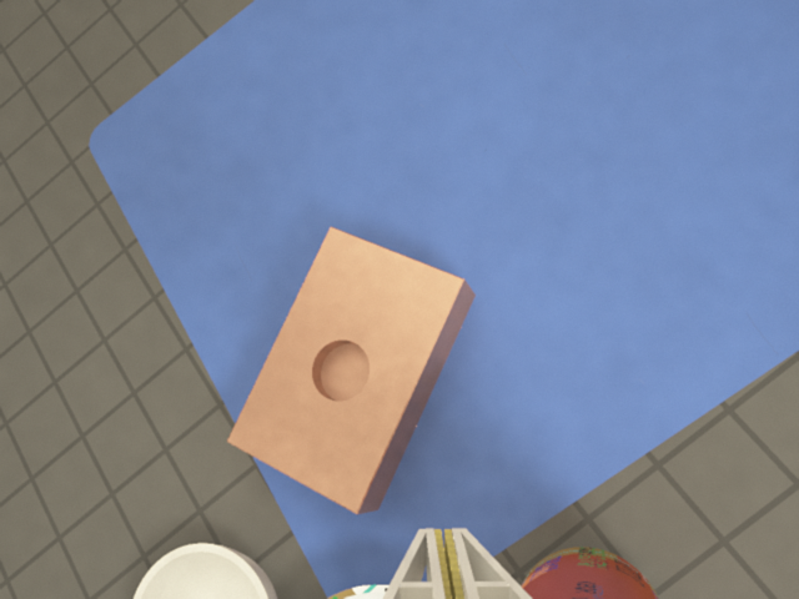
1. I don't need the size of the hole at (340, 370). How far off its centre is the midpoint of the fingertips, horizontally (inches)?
3
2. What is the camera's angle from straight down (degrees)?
21
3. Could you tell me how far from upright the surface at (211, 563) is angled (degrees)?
90
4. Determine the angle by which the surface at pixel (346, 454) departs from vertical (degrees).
90
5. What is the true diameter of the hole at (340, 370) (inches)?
1
